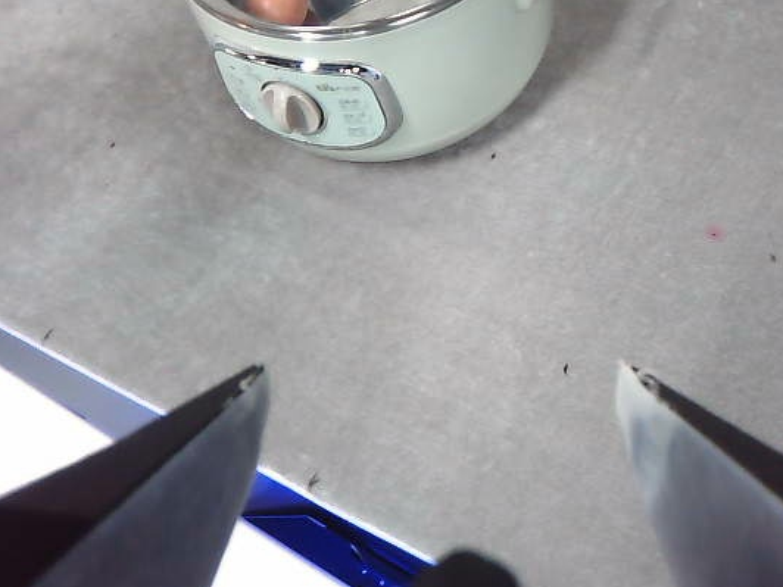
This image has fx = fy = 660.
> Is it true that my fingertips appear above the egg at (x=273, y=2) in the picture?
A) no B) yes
A
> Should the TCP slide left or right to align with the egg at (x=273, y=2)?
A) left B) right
A
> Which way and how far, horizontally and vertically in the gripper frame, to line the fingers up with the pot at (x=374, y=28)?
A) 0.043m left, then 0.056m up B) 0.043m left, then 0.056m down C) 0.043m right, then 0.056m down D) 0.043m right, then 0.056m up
A
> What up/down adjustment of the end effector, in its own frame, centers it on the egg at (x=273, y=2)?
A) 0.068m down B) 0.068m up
B
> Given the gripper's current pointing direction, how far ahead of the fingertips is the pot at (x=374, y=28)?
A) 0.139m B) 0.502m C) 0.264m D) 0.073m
C
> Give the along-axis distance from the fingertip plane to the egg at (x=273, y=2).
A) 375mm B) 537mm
A
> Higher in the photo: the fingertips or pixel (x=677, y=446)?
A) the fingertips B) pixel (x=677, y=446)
A
